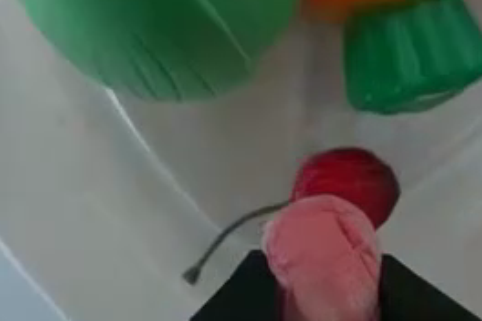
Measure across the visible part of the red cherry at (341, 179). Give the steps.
Physical size ≈ 2.8 cm
Edges: (302, 167), (398, 198)
Apparent size = √((398 - 302)² + (198 - 167)²) = 101 px
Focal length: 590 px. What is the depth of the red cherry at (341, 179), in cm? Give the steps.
Distance = focal length · physical size / apparent size = 590 · 2.8 / 101 = 16.4 cm
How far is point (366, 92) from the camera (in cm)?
14.0
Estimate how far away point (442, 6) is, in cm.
13.3
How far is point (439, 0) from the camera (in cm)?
13.3
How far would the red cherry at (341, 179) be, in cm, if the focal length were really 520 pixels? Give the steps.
Distance = focal length · physical size / apparent size = 520 · 2.8 / 101 = 14.4 cm
